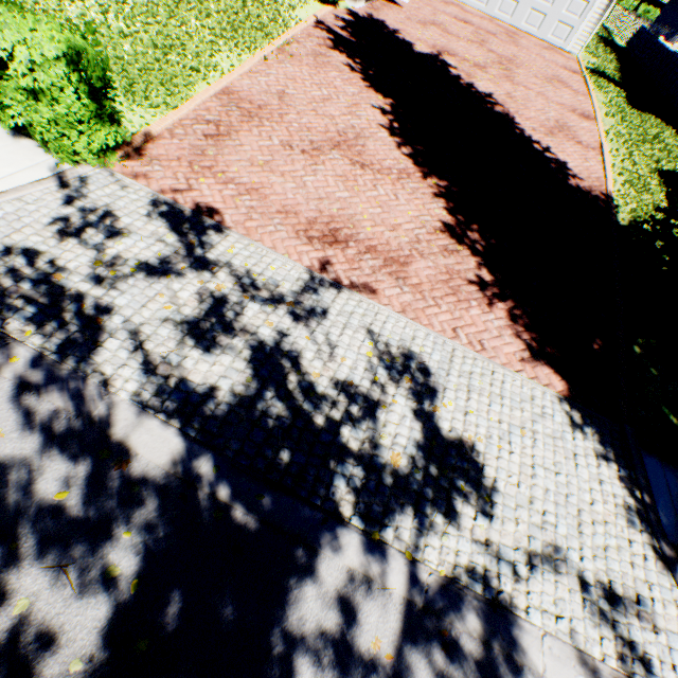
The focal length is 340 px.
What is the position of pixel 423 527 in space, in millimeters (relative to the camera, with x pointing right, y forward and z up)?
(964, 3881, -2153)

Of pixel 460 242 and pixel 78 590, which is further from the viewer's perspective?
pixel 460 242

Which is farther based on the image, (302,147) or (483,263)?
(302,147)

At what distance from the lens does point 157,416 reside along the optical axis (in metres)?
3.81

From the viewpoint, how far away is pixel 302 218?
637 centimetres

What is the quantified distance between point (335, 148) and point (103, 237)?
5129mm

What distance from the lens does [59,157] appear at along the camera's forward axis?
5.45 meters

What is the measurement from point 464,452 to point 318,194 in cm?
538

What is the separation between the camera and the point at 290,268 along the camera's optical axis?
18.7 ft

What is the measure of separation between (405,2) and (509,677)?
68.6 feet

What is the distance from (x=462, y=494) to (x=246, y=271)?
4392 millimetres

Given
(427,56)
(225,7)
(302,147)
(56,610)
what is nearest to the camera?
(56,610)

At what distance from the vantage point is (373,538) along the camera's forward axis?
12.1ft

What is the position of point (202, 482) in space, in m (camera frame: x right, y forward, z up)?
(-1.43, 3.57, -1.51)

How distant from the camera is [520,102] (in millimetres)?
11141

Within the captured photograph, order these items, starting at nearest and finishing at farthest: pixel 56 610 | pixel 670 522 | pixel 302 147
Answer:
pixel 56 610
pixel 670 522
pixel 302 147

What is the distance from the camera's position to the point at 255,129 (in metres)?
7.36

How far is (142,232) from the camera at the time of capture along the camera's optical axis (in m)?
5.25

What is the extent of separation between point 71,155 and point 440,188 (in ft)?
23.3

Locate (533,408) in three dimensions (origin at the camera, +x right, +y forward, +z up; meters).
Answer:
(3.05, 5.32, -1.09)

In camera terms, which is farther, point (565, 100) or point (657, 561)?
point (565, 100)

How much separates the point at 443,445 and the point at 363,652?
231cm

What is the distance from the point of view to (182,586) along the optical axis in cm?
307
